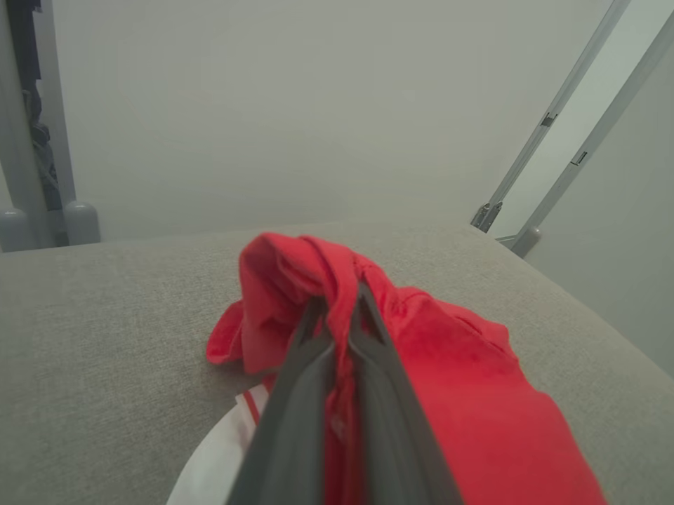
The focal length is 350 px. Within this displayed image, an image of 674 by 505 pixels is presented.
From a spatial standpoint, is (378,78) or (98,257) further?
(378,78)

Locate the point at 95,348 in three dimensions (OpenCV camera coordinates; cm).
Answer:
(-13.4, 5.4, 19.5)

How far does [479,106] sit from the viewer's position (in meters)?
0.767

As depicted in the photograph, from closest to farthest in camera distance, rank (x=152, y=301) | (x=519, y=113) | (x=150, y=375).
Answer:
(x=150, y=375) → (x=152, y=301) → (x=519, y=113)

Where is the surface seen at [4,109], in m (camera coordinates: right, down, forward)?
(-0.358, -0.155, 0.362)

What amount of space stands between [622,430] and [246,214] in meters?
0.579

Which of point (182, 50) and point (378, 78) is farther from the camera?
point (378, 78)

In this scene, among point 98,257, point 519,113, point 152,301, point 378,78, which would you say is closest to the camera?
point 152,301

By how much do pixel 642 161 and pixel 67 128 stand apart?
1.016 meters

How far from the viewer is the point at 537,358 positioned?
0.339m

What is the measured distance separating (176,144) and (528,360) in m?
0.506

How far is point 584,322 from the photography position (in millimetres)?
411

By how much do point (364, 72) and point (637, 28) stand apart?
66.5cm

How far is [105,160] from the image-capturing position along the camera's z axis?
1.486 feet

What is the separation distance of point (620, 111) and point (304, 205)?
730mm

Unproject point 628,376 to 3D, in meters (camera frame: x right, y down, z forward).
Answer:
(0.307, 0.131, 0.352)

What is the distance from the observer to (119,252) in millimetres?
274

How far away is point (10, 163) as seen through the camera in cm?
39.7

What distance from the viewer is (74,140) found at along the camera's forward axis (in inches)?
16.50

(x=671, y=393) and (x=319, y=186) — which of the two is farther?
(x=319, y=186)

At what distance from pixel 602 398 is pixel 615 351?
0.317 feet

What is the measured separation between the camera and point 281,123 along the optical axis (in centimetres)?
55.3

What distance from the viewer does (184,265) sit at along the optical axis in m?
0.282
